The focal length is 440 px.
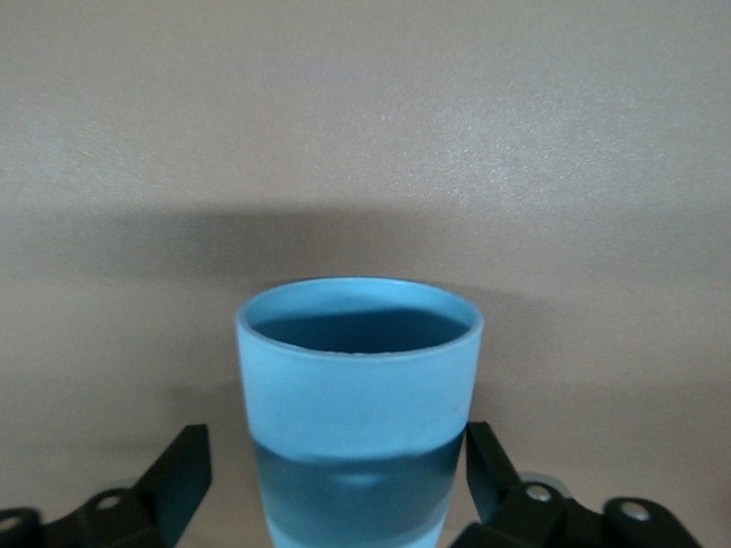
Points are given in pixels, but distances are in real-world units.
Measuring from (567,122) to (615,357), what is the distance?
0.096 meters

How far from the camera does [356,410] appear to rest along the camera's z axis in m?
0.120

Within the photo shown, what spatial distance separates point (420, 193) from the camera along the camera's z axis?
0.173 meters

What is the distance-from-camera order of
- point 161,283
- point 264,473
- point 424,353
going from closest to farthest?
point 424,353, point 264,473, point 161,283

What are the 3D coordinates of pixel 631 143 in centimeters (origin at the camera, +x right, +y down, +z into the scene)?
(10.0, -5.0, 16.7)

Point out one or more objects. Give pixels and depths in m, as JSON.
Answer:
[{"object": "cup", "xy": [360, 383], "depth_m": 0.117}]

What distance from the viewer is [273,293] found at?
169 mm

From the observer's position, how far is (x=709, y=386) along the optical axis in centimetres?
18.0

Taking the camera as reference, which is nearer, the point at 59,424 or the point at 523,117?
the point at 523,117

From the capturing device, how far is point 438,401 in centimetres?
12.8

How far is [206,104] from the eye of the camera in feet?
0.563

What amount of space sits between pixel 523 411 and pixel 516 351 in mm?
27

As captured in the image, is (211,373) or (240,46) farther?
(211,373)

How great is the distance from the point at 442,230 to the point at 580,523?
0.108 metres

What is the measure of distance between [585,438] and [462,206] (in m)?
0.112

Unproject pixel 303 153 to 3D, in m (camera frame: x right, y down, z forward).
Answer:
(-0.025, -0.048, 0.173)

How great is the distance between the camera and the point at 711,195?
0.168 m

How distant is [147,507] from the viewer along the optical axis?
0.369ft
